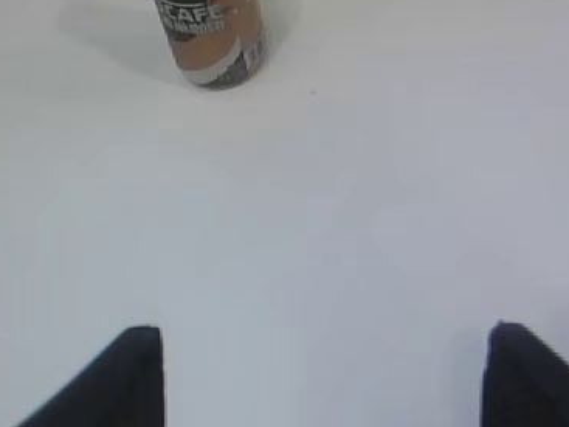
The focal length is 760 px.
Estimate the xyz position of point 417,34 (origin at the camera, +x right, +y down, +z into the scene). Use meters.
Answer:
(0.084, -0.113, 0.475)

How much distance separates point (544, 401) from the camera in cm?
9.2

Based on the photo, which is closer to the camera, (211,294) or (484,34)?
(211,294)

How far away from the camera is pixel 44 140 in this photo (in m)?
0.467

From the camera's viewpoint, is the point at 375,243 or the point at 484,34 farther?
the point at 484,34

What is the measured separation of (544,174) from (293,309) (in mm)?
153

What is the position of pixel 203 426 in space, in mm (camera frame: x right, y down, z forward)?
(-37, 97, 355)

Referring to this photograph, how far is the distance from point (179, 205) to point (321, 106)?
104mm

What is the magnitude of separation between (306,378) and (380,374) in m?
0.035

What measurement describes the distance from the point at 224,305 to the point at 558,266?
16.7 cm

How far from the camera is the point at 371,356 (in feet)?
1.185

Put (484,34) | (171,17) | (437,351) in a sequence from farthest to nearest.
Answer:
(484,34) → (171,17) → (437,351)

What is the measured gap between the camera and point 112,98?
1.573 feet

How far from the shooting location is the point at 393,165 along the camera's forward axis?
1.380ft

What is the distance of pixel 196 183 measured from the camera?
0.432m

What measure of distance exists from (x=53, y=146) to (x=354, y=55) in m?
0.192

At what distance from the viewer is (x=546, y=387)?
96 mm

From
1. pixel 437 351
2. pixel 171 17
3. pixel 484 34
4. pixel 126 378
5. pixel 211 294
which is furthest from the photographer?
pixel 484 34

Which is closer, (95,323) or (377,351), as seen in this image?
(377,351)

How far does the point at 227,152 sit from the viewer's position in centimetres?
44.2

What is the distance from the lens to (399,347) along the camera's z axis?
36.1 cm

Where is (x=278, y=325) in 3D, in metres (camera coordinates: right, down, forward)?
(-0.003, 0.055, 0.377)

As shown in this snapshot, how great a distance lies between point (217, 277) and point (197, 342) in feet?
0.119
